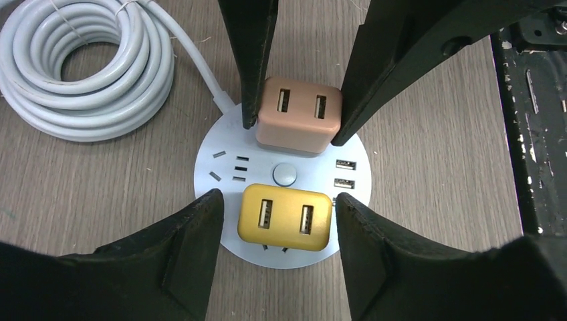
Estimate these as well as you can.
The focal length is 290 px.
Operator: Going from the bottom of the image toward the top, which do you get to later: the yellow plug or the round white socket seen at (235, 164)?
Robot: The round white socket
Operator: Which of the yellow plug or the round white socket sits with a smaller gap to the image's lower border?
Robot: The yellow plug
